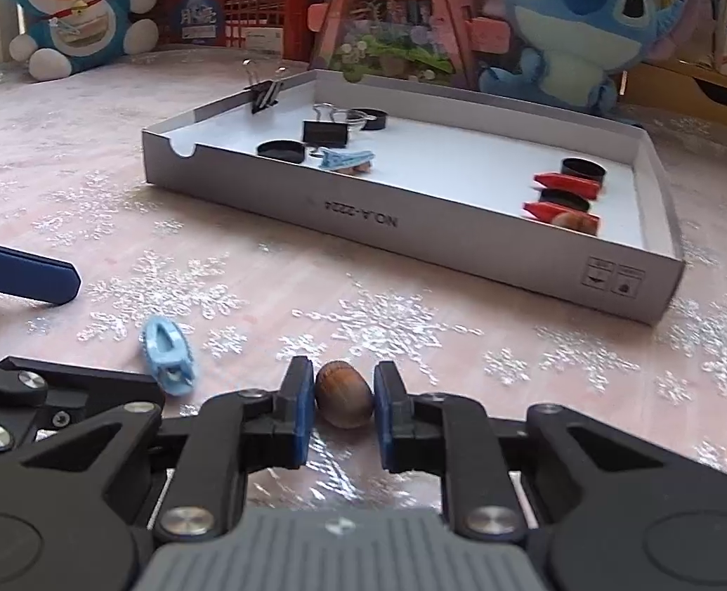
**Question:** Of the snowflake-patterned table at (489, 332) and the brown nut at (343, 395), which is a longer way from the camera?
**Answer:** the snowflake-patterned table

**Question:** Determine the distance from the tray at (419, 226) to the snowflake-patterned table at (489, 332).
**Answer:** ~0.061 metres

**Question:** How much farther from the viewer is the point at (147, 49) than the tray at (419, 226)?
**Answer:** ~0.410 metres

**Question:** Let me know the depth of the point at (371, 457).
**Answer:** ~0.155 metres

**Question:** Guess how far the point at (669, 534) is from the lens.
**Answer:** ~0.051 metres

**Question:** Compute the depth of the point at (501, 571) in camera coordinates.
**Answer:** ~0.050 metres

